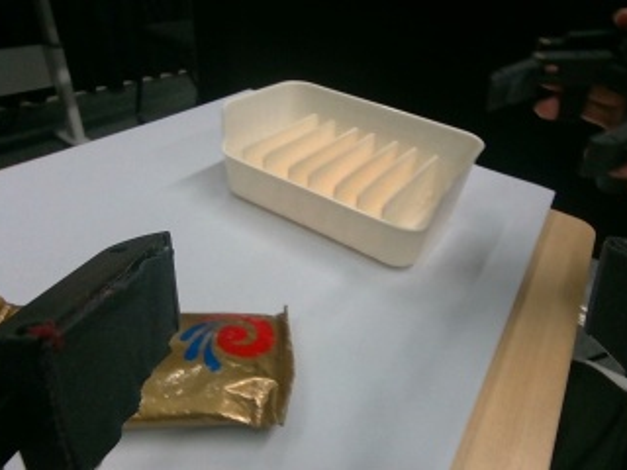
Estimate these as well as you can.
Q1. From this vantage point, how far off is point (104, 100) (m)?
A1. 2.190 metres

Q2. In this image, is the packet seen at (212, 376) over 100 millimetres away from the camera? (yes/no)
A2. Yes

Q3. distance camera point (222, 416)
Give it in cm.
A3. 23.6 centimetres

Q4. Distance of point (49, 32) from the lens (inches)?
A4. 59.6 inches

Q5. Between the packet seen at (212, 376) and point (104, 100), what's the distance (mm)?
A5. 2301 millimetres

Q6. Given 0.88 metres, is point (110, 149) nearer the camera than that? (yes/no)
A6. Yes

